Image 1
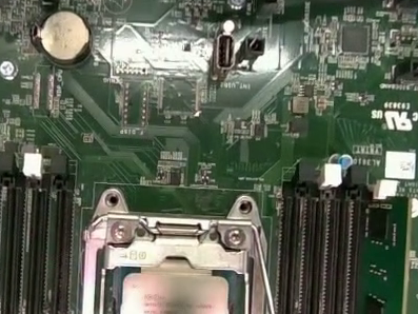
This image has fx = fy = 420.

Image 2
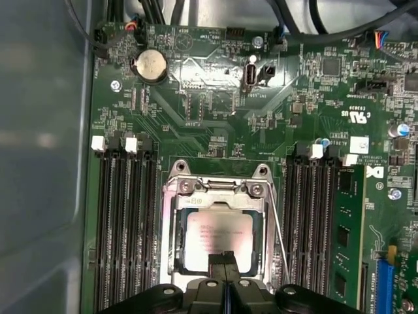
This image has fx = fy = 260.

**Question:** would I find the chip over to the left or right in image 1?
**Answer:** right

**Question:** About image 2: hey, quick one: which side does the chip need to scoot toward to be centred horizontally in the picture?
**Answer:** left

